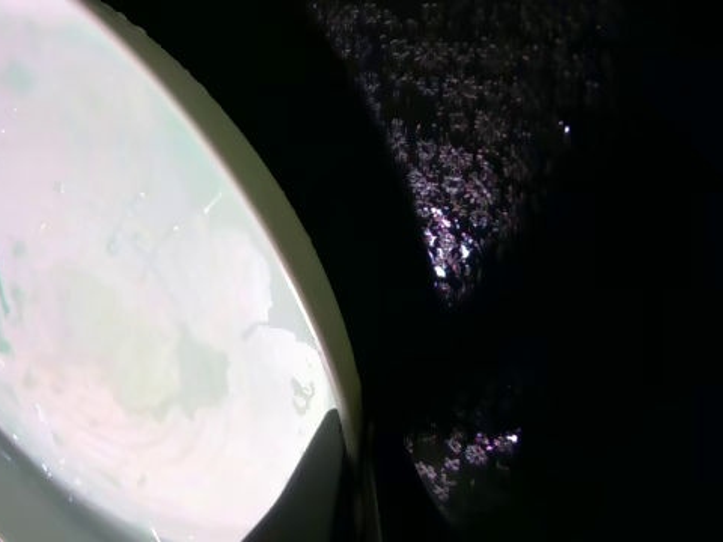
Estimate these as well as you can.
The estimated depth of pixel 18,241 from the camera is 4.7 inches.
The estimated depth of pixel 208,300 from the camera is 3.9 inches.
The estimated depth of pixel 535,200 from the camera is 2.9 inches.
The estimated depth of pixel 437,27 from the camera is 2.7 inches.
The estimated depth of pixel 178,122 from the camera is 3.4 inches.
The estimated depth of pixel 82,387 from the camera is 5.3 inches.
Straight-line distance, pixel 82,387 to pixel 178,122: 3.5 inches.
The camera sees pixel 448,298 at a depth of 3.3 inches.
